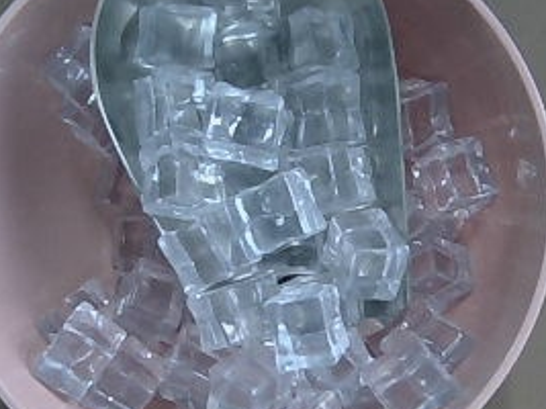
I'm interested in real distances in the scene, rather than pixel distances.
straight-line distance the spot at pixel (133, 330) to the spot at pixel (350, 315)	8.0 cm.
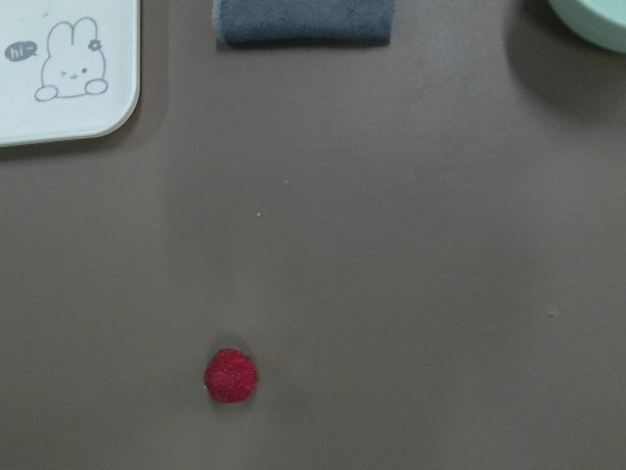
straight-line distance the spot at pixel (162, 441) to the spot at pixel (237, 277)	11.5 cm.
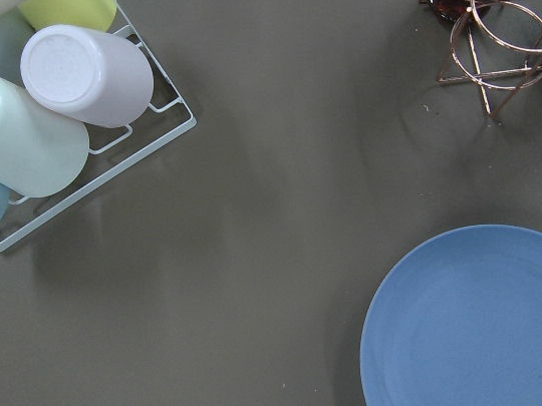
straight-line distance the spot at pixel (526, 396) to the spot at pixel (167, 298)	30.8 cm.
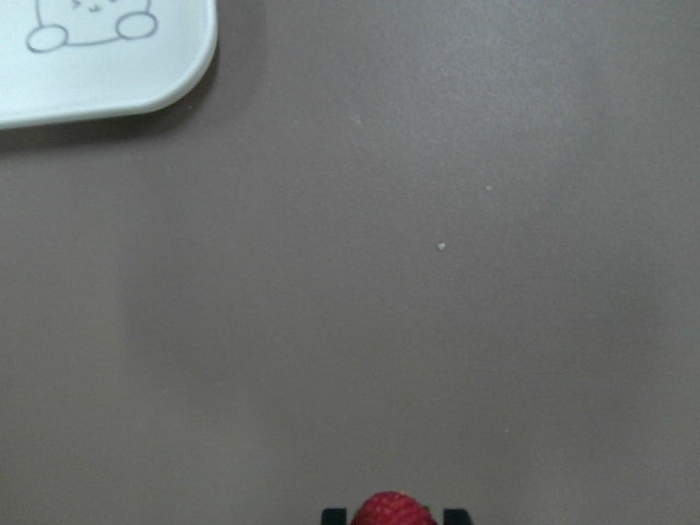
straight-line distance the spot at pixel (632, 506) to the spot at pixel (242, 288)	16.7 cm.
